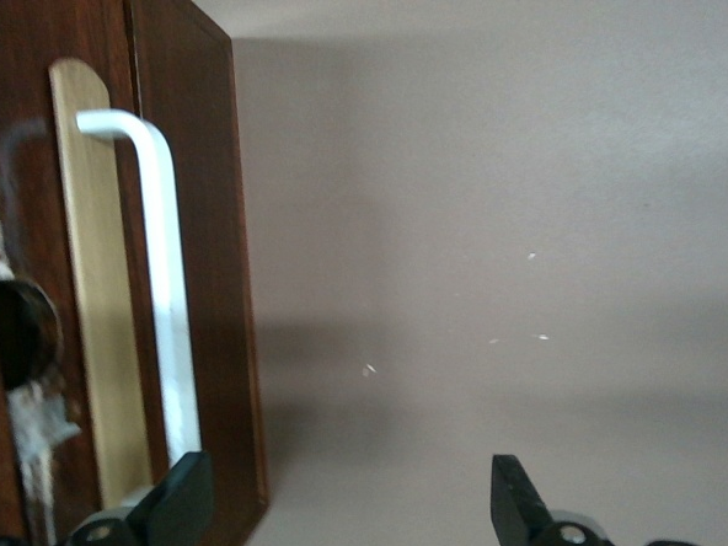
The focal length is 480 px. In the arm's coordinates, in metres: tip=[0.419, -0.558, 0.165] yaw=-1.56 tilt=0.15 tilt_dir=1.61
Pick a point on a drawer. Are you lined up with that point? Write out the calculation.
Drawer: at (101, 332)
Where the gripper would land: (403, 365)
Gap right in the picture ≈ -0.104 m
Gap up in the picture ≈ 0.048 m
Picture right, in the arm's axes = (cos(yaw), sin(yaw)) = (cos(-1.56), sin(-1.56)) = (0.011, -1.000)
Picture up, in the arm's axes = (-sin(yaw), cos(yaw)) = (1.000, 0.011)
Move = gap right × picture right + gap up × picture up = -0.104 × (0.011, -1.000) + 0.048 × (1.000, 0.011) = (0.047, 0.105) m
New position = tip + move = (0.419, -0.558) + (0.047, 0.105) = (0.466, -0.453) m
Distance to move = √(0.047² + 0.105²) = 0.115 m
Lined up (within 0.02 m)? 0.115 ≥ 0.02, so no
